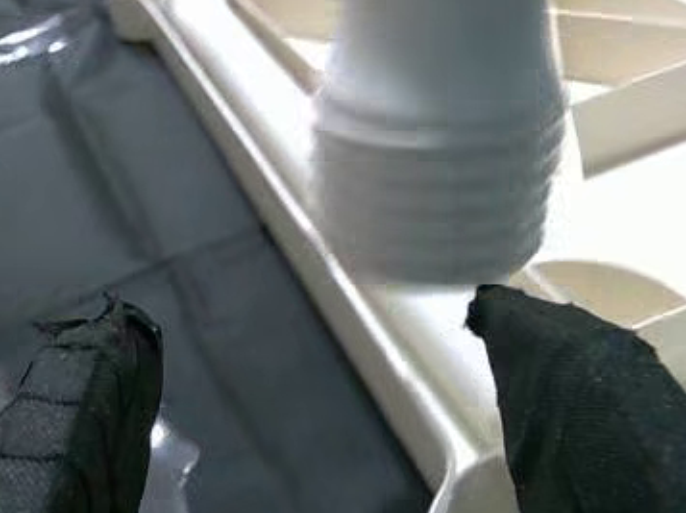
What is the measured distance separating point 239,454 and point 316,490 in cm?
2.9

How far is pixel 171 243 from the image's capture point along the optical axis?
0.339 m

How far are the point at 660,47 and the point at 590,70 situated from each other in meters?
0.032

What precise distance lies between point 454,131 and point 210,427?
0.510 ft

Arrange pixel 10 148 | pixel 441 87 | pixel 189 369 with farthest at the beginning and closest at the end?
1. pixel 10 148
2. pixel 189 369
3. pixel 441 87

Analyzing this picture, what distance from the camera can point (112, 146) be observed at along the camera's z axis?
0.418 metres

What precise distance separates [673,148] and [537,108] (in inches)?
8.61

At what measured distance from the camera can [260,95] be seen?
372 millimetres

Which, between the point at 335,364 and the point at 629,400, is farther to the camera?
the point at 335,364

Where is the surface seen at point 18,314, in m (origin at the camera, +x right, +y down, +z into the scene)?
(-0.136, 0.024, 0.312)

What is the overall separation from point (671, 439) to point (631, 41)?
0.336 meters

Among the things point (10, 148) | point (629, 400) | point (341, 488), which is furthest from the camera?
point (10, 148)

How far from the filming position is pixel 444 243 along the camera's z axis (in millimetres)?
149

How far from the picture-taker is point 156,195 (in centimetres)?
37.3

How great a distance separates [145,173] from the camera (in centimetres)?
39.1

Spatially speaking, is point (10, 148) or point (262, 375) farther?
point (10, 148)

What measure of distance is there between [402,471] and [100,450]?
17.2 cm

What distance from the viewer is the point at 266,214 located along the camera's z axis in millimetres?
341

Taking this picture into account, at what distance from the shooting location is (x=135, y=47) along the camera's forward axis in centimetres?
52.8

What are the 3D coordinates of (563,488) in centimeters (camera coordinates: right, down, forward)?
(2.2, 2.4, 8.0)

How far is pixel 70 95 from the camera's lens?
0.481 meters

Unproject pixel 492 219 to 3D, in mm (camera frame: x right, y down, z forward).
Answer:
(28, -7, 147)

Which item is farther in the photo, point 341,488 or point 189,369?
point 189,369
